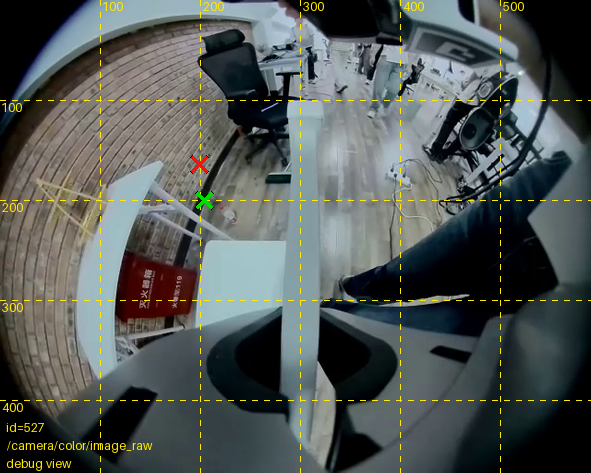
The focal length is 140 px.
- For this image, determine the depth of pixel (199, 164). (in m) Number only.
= 1.024
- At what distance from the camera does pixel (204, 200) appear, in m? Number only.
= 1.157
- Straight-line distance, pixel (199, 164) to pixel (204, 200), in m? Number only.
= 0.336
